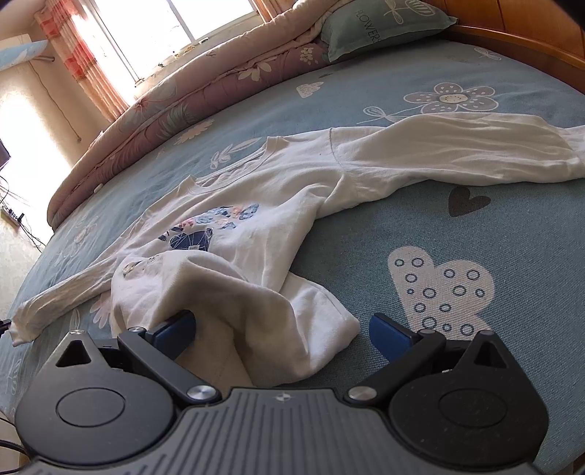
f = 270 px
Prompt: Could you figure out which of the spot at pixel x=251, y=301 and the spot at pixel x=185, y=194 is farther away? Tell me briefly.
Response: Looks like the spot at pixel x=185, y=194.

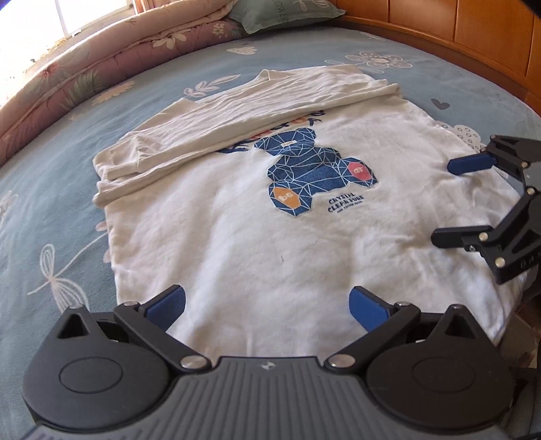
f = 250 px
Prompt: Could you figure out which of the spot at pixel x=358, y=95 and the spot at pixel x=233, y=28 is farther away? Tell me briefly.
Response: Looks like the spot at pixel x=233, y=28.

